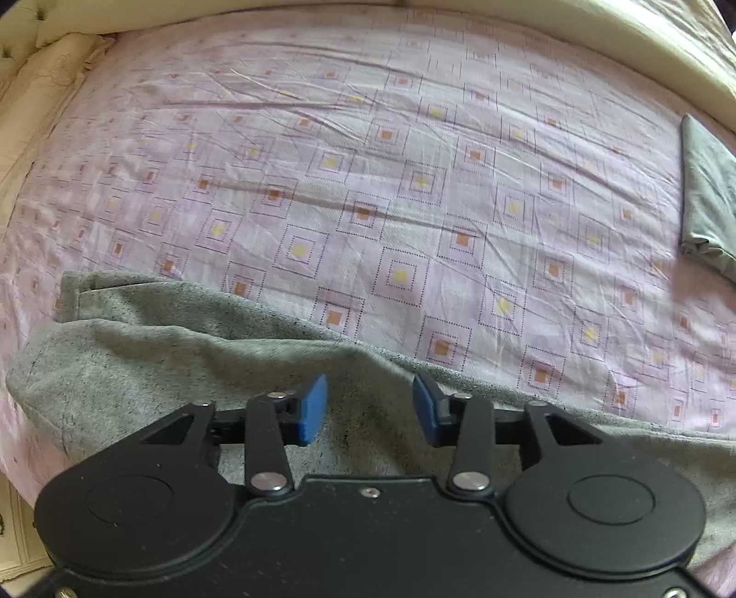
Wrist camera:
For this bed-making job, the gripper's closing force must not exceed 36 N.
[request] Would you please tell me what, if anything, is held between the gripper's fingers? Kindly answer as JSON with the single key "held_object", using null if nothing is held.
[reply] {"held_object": null}
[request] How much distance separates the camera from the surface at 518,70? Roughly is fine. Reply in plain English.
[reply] The surface at 518,70 sits about 34 cm away.
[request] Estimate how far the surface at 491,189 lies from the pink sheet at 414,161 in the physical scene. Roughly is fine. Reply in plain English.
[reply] Roughly 8 cm in a straight line.
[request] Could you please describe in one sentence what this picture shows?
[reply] A gripper is positioned over a bed covered with a patterned sheet, with a rumpled blanket lying across the lower part and a folded piece of cloth at the right edge.
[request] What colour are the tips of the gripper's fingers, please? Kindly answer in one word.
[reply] Blue
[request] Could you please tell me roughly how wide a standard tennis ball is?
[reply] About 6.7 cm
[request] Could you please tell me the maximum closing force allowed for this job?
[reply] The maximum closing force allowed is 36 N.
